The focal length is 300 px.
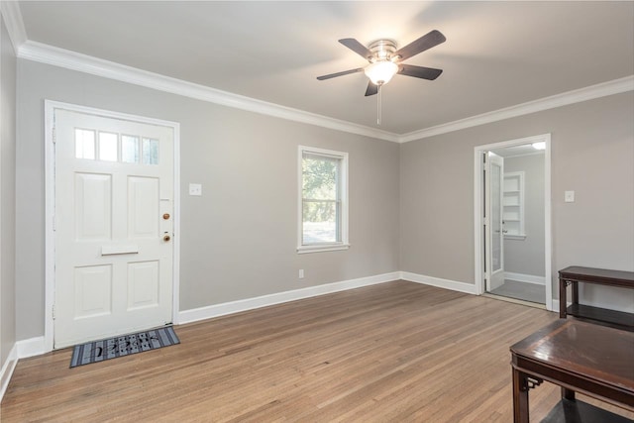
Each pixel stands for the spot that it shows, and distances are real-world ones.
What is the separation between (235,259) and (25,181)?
209 centimetres

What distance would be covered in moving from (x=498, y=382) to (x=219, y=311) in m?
2.90

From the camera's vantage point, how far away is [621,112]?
3.41 metres

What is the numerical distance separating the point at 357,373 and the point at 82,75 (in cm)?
366

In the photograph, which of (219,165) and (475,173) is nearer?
(219,165)

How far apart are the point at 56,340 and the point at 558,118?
605cm

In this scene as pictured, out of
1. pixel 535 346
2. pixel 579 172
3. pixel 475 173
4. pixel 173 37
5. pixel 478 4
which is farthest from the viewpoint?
pixel 475 173

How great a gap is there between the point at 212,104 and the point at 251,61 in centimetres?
96

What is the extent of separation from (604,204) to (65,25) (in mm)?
5605

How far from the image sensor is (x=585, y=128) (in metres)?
3.65

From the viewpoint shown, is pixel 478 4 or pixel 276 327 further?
pixel 276 327

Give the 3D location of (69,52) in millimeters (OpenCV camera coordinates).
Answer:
(-2242, -1447, 2736)

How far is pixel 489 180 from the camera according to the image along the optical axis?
4797 millimetres

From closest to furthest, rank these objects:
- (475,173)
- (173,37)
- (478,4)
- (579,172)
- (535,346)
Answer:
(535,346) → (478,4) → (173,37) → (579,172) → (475,173)

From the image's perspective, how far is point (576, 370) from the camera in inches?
46.2

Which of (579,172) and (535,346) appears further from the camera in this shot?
(579,172)

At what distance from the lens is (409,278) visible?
5.57 m

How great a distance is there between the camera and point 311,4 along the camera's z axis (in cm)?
212

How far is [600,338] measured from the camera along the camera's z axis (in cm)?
148

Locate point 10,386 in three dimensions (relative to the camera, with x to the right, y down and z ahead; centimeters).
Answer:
(-219, 125, 216)

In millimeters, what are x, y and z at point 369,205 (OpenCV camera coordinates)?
(909, -104, 5273)

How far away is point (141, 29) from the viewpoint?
7.95ft

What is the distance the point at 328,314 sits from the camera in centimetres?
373
